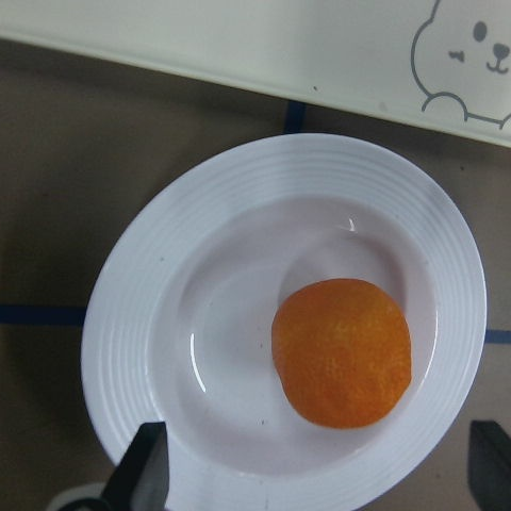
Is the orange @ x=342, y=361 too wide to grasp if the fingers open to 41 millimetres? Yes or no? Yes.
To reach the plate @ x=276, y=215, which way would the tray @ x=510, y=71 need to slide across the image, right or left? Left.
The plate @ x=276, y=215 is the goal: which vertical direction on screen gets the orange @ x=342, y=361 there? Up.
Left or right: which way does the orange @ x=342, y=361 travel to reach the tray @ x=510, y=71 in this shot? Right.
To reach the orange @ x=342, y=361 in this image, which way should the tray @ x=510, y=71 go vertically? Down.
